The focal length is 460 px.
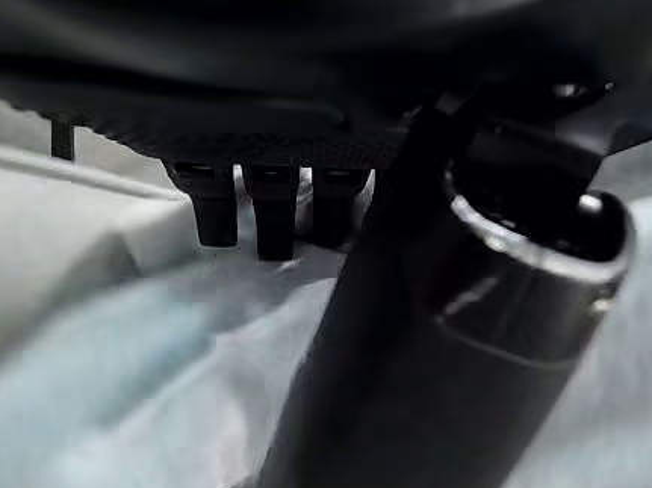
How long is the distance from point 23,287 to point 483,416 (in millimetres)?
201

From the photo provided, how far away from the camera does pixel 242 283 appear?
0.157 meters

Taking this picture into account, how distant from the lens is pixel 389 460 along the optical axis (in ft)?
0.256

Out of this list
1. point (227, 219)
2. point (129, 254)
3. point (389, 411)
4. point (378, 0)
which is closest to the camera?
point (378, 0)

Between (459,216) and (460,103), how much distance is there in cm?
1.6

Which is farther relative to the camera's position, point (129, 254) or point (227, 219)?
point (129, 254)

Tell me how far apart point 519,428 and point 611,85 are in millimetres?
53

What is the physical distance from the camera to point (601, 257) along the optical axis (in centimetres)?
6.5

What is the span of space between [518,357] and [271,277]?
0.104m

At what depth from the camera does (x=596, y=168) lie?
0.216 feet

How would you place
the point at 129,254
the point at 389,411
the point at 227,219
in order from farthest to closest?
the point at 129,254 → the point at 227,219 → the point at 389,411

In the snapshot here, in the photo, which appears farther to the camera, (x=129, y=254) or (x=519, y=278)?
(x=129, y=254)

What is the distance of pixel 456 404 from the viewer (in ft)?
0.234

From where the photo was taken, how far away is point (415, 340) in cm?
6.8

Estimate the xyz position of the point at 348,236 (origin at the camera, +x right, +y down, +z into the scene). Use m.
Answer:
(0.008, -0.003, 0.152)

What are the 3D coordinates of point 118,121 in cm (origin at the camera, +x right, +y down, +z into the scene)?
(-3.3, -1.9, 7.3)

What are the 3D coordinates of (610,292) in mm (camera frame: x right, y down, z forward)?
(40, 7, 63)

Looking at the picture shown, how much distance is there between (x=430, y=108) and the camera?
2.61 inches

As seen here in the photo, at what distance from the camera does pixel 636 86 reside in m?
0.061

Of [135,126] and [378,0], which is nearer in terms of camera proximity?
[378,0]

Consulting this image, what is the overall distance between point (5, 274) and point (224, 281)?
0.105m

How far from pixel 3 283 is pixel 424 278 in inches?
7.81

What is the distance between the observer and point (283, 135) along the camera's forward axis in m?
0.077
